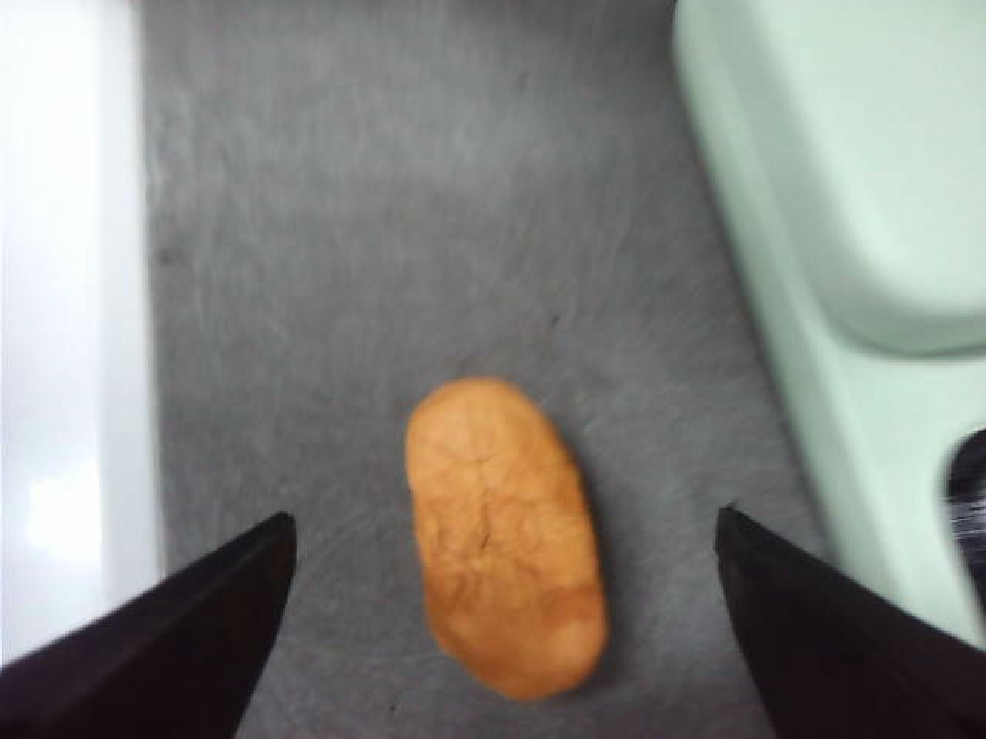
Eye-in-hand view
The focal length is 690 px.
Question: Looking at the potato located at x=503, y=571, how wide is it? (in millimeters)
Answer: 50

Question: From the image, estimate how long the potato located at x=503, y=571 really is. (in millimeters)
Answer: 92

Question: distance camera the potato located at x=503, y=571
(in millimeters)
Answer: 191

